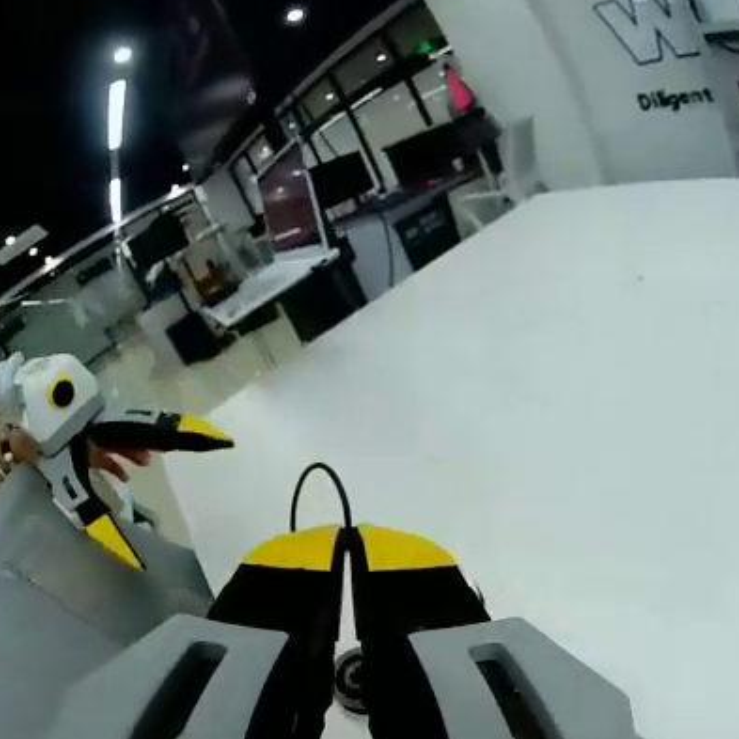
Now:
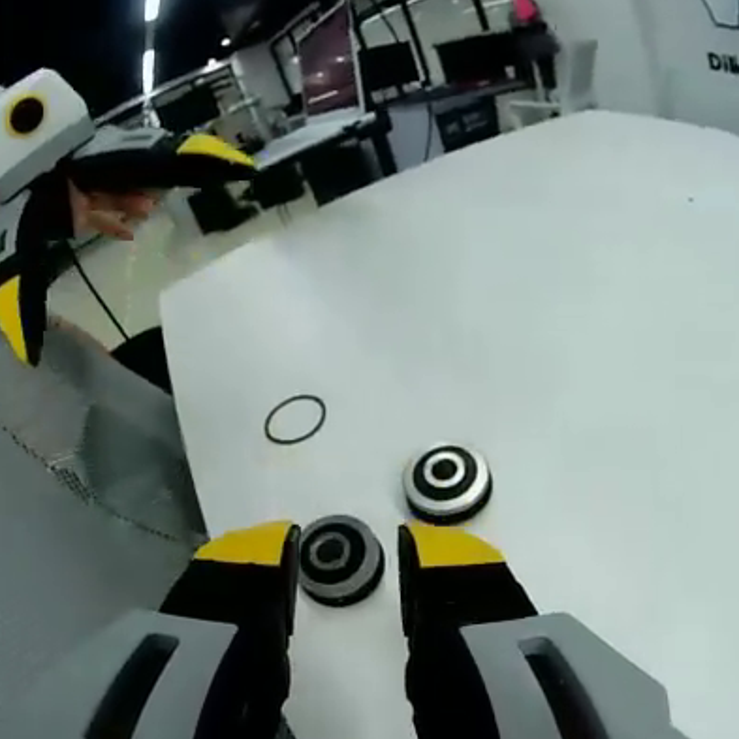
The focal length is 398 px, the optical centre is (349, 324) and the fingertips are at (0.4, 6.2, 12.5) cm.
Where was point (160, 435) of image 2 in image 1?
[189, 588]
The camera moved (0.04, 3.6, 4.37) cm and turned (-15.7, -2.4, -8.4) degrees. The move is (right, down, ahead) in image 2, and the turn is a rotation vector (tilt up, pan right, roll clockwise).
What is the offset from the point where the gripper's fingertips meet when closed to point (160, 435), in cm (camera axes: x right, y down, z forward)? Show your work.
Same point in image 1: (189, 588)
Lens distortion: too large to triangulate
Depth by eye ~ 30.6 cm
Right of the camera ~ -16.2 cm
Down from the camera ~ 9.5 cm
From the fingertips = (right, down, depth) - fingertips = (-16.2, 9.5, 30.6) - (0.4, 6.2, 12.5) = (-16.6, 3.3, 18.1) cm
Would closing now pinch that exact spot? no
